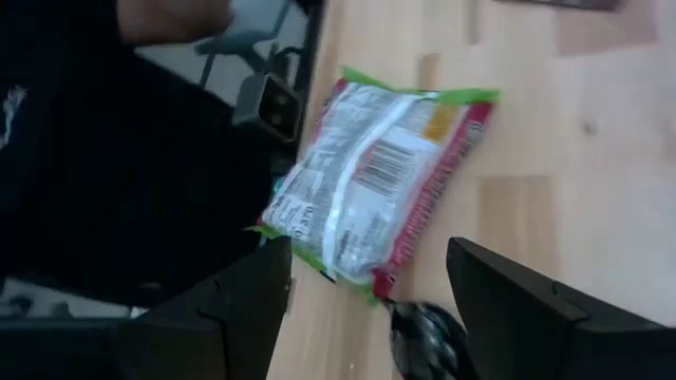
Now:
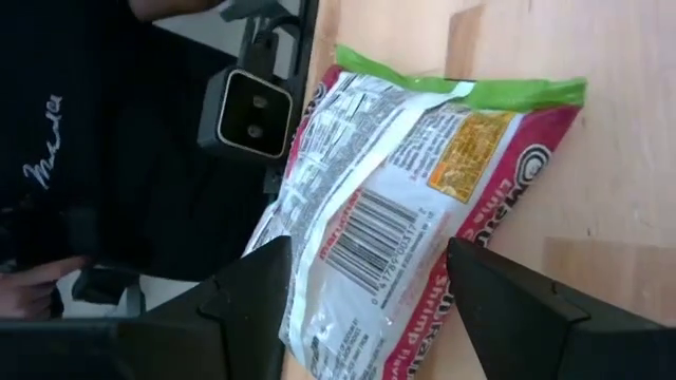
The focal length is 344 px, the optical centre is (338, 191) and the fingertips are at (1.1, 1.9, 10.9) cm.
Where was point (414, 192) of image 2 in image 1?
[412, 140]
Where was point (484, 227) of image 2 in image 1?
[450, 166]
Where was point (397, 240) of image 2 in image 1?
[402, 166]
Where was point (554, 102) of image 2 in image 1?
[483, 100]
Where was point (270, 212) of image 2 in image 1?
[300, 167]
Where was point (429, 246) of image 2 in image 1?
[422, 170]
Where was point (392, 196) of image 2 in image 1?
[398, 143]
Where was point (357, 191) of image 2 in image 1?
[375, 141]
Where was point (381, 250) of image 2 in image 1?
[392, 172]
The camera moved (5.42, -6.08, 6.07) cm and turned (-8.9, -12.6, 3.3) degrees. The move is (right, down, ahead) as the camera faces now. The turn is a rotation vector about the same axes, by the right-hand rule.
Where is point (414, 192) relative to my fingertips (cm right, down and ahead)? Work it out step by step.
In image 1: (412, 140)
Lens distortion: small
Without the rotation = (412, 140) rotated by (8.9, 12.6, -3.3) degrees = (496, 70)
Parallax in y = 70 - 192 = -122 px
Pixels from centre = 70 - 191 = -121 px
Depth = (focal length × move down - pixels from centre × move ahead) / parallax = (344 × (-6.08) - (-121) × 6.07) / (-122) = (-2091.52 - (-734.47)) / (-122) = -1357.05 / (-122) = 11.1 cm
Right of the camera = (x - centre x) × depth / focal length = (414 - 338) × 11.1 / 344 = 2.5 cm
Down from the camera = (y - centre y) × depth / focal length = (192 - 191) × 11.1 / 344 = 0.0 cm
From the fingertips = (right, down, depth) - fingertips = (2.5, 0.0, 11.1) - (1.1, 1.9, 10.9) = (1.4, -1.9, 0.2) cm
Between the fingers? maybe
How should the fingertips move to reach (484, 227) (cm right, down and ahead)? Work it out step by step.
In image 1: (450, 166)
Lens distortion: small
Without the rotation = (450, 166) rotated by (8.9, 12.6, -3.3) degrees = (543, 96)
Parallax in y = 96 - 227 = -131 px
Pixels from centre = 96 - 191 = -95 px
Depth = (focal length × move down - pixels from centre × move ahead) / parallax = (344 × (-6.08) - (-95) × 6.07) / (-131) = (-2091.52 - (-576.65)) / (-131) = -1514.87 / (-131) = 11.6 cm
Right of the camera = (x - centre x) × depth / focal length = (484 - 338) × 11.6 / 344 = 4.9 cm
Down from the camera = (y - centre y) × depth / focal length = (227 - 191) × 11.6 / 344 = 1.2 cm
From the fingertips = (right, down, depth) - fingertips = (4.9, 1.2, 11.6) - (1.1, 1.9, 10.9) = (3.8, -0.7, 0.7) cm
Between the fingers? maybe
